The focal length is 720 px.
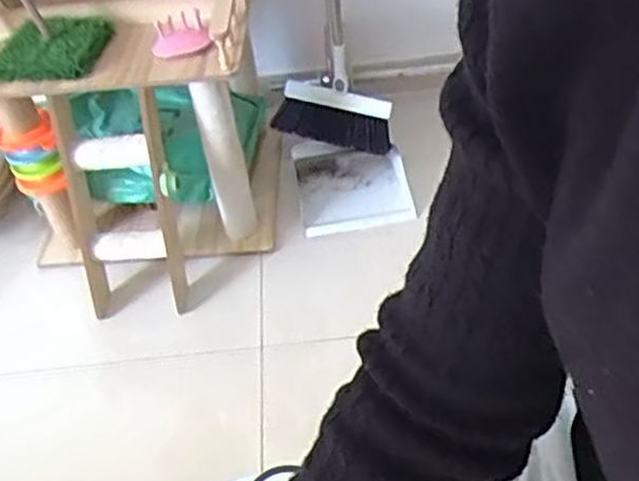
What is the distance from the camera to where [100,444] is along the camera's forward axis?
5.538 feet

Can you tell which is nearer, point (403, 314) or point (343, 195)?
point (403, 314)

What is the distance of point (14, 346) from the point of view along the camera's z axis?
1273 mm

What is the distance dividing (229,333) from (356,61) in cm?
61.4

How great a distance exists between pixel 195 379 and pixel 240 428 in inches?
11.16

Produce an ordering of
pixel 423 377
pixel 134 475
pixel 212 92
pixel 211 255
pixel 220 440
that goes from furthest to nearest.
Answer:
pixel 220 440, pixel 134 475, pixel 211 255, pixel 212 92, pixel 423 377

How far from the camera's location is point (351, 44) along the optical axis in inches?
56.53

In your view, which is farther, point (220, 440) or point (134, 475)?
point (220, 440)

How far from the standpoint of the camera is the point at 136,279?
1350 mm

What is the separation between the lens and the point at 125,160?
3.983 ft

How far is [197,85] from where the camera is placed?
1197 mm

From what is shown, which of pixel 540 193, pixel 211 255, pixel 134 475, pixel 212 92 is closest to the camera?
pixel 540 193

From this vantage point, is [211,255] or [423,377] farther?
[211,255]

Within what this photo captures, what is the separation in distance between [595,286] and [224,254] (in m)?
1.239

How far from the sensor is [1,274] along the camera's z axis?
1.391 m

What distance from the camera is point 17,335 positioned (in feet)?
4.206

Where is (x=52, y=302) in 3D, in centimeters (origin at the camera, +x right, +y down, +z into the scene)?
(-49.7, 11.5, 133.7)

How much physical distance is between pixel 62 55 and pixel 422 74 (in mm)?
793

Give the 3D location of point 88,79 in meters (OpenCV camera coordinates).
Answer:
(-0.388, -0.271, 1.199)

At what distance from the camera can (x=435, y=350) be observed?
328mm

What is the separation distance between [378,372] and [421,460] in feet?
0.153

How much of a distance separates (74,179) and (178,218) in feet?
0.783

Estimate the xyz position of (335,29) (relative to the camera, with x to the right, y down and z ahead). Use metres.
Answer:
(0.031, -0.402, 1.364)
